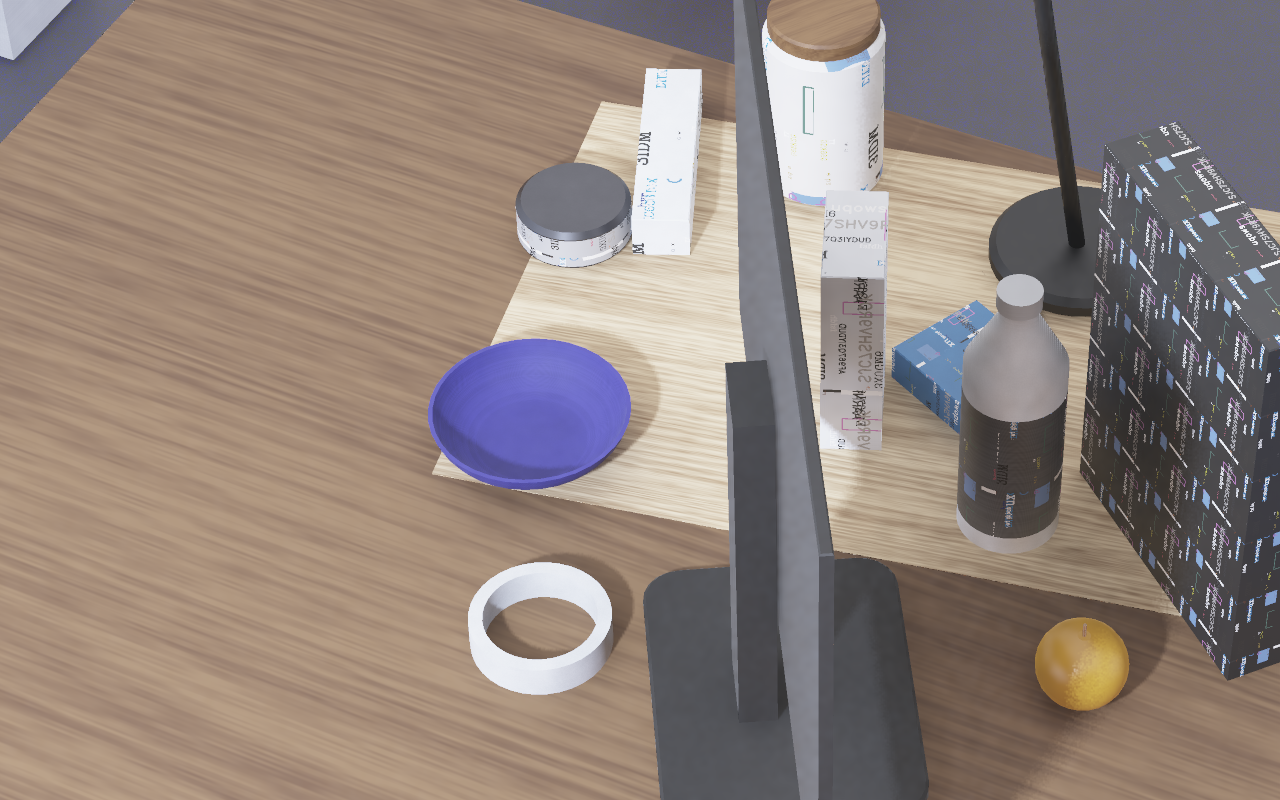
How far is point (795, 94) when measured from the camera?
2.60m

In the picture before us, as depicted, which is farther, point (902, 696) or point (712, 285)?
point (712, 285)

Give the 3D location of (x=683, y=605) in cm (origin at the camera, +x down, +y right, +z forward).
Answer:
(13.6, 2.9, 238.9)

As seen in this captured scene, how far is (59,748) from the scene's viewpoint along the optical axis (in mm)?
2333

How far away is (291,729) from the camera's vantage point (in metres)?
2.34

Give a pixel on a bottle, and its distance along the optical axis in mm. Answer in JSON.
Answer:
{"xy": [1012, 424], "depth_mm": 2338}

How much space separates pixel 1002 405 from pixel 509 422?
1.245 feet

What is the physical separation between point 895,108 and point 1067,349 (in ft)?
4.29

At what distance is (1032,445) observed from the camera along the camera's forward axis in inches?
92.66

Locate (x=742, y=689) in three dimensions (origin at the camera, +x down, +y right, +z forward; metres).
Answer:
(0.184, 0.065, 2.293)

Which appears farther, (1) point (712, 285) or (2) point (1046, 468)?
(1) point (712, 285)

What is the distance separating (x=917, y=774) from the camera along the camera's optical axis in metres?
2.28

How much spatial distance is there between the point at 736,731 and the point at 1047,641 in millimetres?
207

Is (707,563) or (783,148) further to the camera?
(783,148)

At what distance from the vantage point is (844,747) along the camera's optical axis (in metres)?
2.30

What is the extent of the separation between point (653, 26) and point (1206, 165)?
175.9cm

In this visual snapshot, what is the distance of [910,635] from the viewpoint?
237.7cm

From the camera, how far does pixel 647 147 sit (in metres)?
2.68
